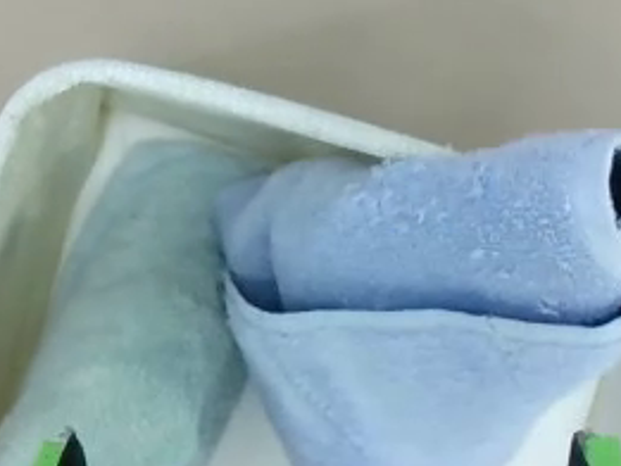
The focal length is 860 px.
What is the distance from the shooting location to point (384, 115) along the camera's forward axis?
376 mm

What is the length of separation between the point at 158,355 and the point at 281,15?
0.536 feet

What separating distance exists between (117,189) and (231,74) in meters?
0.070

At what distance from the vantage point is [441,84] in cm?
37.8

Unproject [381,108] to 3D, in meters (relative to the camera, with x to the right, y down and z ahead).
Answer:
(0.031, -0.055, 0.376)

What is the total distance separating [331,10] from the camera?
369 mm

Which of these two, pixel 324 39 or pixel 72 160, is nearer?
pixel 72 160

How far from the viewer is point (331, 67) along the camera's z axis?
1.218ft

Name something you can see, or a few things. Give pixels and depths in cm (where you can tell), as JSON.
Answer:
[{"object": "grey-green towel", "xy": [108, 374], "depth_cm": 26.9}, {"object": "blue towel", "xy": [441, 279]}]

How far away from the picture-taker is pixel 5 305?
27.1 centimetres

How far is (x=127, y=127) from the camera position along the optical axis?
1.175 ft

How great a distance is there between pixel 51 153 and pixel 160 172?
72mm

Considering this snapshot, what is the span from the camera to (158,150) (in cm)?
35.7

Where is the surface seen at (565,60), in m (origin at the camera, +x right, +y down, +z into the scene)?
(0.118, -0.080, 0.384)

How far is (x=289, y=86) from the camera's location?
1.214ft

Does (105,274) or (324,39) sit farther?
(324,39)

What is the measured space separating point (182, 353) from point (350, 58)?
0.156 metres
